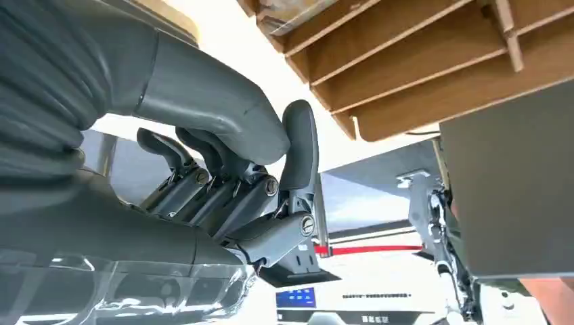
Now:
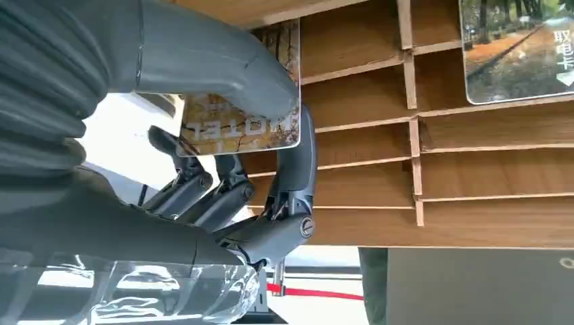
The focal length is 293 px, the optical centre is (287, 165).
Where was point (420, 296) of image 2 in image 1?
[494, 189]
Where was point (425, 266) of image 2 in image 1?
[494, 158]
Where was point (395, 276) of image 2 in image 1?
[461, 177]
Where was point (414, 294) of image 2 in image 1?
[487, 188]
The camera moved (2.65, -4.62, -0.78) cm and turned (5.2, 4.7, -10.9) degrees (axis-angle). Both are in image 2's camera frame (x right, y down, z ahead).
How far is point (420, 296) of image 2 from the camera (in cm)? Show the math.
In image 1: (494, 189)
Lens distortion: small
With the camera's turn undone = (494, 189) rotated by (-5.2, -4.7, 10.9) degrees = (453, 249)
Parallax in y = 249 - 296 = -47 px
Pixels from centre = 249 - 165 = 84 px
Depth = (focal length * move down - pixels from centre * move ahead) / parallax = (293 * (-4.62) - 84 * (-0.78)) / (-47) = (-1353.66 - (-65.52)) / (-47) = -1288.14 / (-47) = 27.4 cm
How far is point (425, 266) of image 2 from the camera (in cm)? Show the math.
In image 1: (494, 158)
Lens distortion: small
With the camera's turn undone = (494, 158) rotated by (-5.2, -4.7, 10.9) degrees = (457, 220)
Parallax in y = 220 - 266 = -46 px
Pixels from centre = 220 - 165 = 55 px
Depth = (focal length * move down - pixels from centre * move ahead) / parallax = (293 * (-4.62) - 55 * (-0.78)) / (-46) = (-1353.66 - (-42.9)) / (-46) = -1310.76 / (-46) = 28.5 cm
